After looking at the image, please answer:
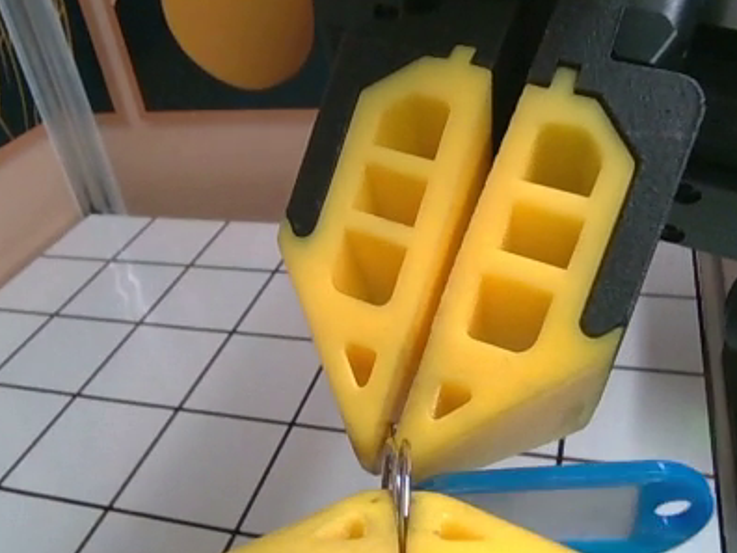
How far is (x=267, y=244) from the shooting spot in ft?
2.627

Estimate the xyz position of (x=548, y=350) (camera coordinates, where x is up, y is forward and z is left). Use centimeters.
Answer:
(-1.1, 10.5, -2.6)

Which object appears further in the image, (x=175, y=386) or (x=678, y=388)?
(x=175, y=386)

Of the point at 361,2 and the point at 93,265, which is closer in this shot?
the point at 361,2

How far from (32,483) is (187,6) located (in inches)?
20.23

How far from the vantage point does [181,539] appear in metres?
0.490

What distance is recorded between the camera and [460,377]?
107 millimetres

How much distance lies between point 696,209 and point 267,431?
460mm

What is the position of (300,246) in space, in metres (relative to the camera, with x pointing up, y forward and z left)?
(0.005, 0.117, 0.011)

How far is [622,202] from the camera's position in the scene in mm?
106

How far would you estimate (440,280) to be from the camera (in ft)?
0.374

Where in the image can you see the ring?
[399,488]

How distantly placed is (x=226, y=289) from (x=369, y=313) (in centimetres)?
64.0

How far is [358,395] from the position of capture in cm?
11.0

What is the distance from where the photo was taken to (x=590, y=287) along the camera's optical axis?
105mm

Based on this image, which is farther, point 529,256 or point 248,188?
point 248,188

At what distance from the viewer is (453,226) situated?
0.114 metres

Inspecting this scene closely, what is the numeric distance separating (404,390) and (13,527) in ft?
1.650
